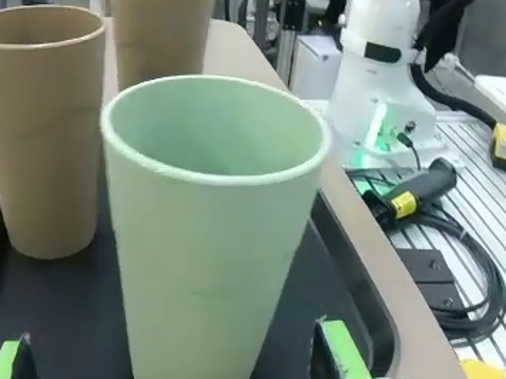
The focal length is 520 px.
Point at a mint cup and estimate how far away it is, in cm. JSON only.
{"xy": [214, 237], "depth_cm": 17.2}
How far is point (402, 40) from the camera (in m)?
0.71
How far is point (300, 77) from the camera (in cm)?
217.3
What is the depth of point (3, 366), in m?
0.12
